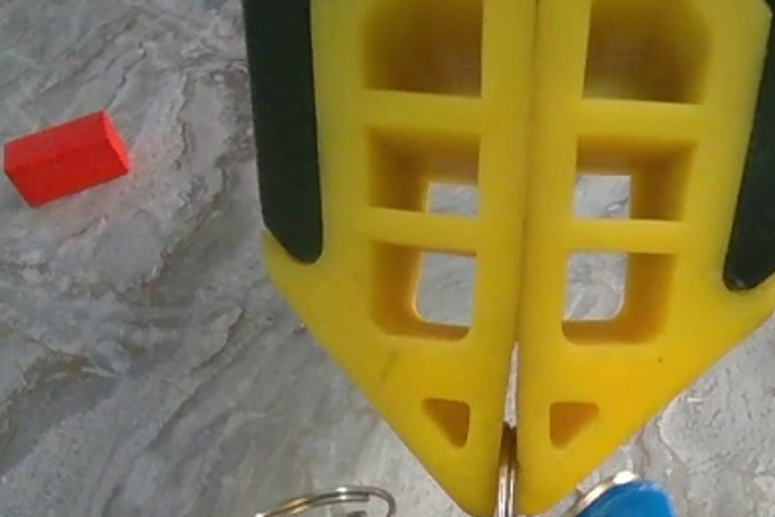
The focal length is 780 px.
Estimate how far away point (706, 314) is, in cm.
7.5
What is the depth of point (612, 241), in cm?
7.2
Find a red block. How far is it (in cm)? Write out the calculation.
Position in the image: (71, 156)
Edges: (11, 177), (121, 140)
Apparent span = √((121 - 11)² + (177 - 140)²) = 116 px
Actual span ≈ 6.3 cm
Distance = focal length · actual span / apparent span = 780 · 6.3 / 116 = 42.4 cm
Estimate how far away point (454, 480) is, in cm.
8.3
